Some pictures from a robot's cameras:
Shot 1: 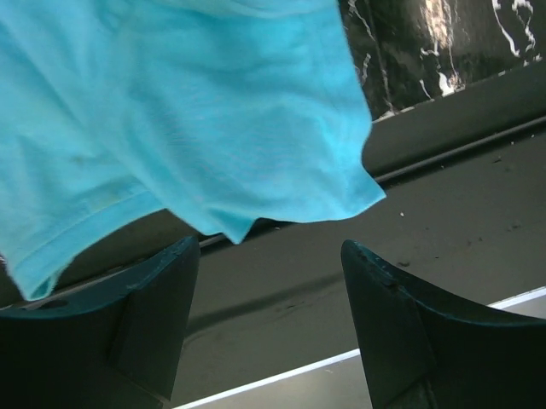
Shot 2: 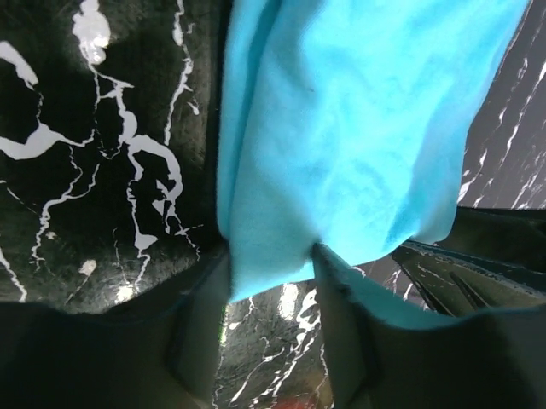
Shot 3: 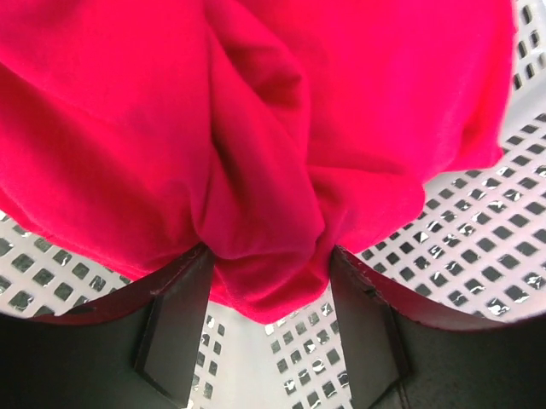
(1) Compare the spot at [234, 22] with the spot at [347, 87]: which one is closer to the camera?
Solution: The spot at [234, 22] is in front.
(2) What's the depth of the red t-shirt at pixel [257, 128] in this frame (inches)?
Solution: It's about 4.5 inches away.
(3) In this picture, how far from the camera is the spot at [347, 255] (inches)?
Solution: About 4.9 inches from the camera.
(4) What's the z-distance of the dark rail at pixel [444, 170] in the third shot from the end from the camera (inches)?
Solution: That's 8.3 inches.
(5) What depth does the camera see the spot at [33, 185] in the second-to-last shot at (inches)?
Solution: Roughly 3.8 inches.
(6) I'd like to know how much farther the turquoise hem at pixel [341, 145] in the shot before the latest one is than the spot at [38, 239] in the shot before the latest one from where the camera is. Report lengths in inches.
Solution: My estimate is 1.2 inches.
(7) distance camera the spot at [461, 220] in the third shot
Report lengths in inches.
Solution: Estimated at 7.4 inches.
